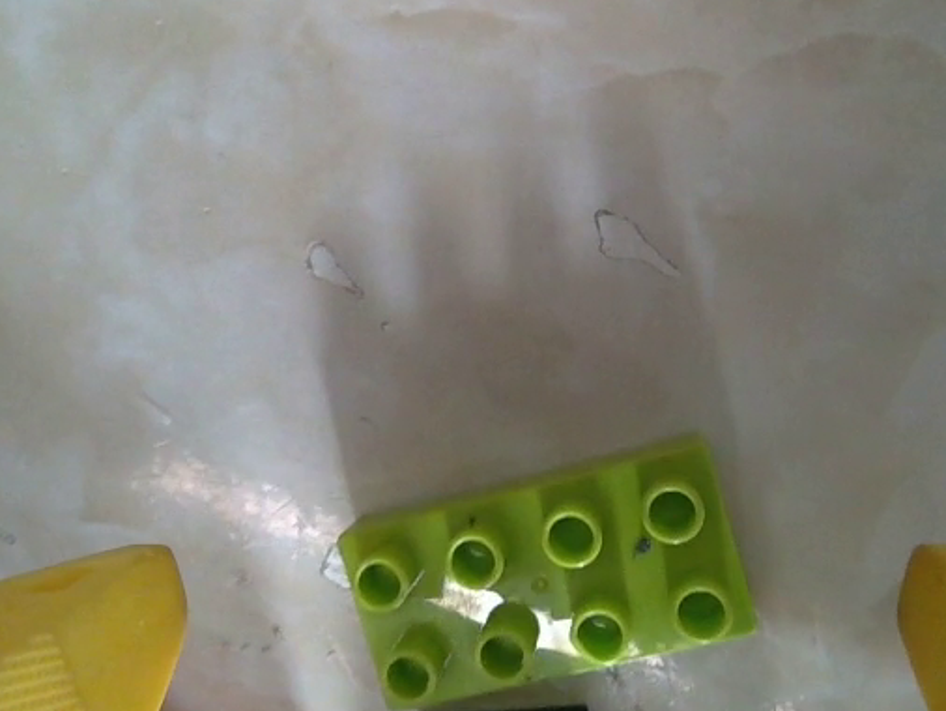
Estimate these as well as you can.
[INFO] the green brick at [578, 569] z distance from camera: 117 mm.
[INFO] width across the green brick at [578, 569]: 31 mm.
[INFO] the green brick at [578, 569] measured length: 64 mm.
